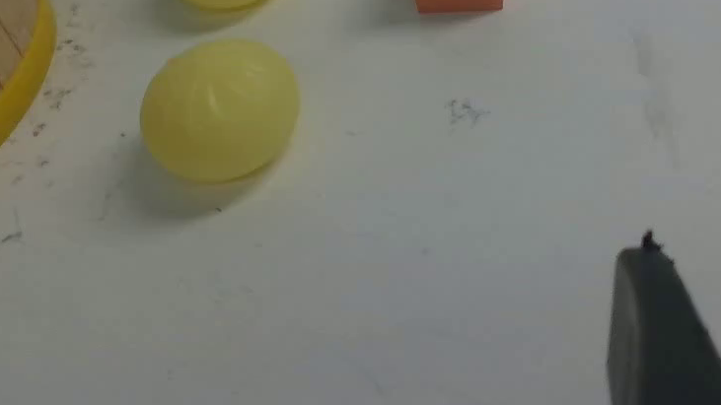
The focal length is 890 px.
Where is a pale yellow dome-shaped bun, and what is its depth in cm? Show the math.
Pixel: (221, 95)
Edge pixels: (141, 110), (298, 110)
Size in pixels = 298 − 141 = 157 px
Actual size ≈ 5.2 cm
Depth = focal length × actual size / size in pixels = 890 × 5.2 / 157 = 29.5 cm
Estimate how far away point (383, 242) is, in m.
0.278
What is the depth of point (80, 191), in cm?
32.0
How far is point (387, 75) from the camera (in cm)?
33.3
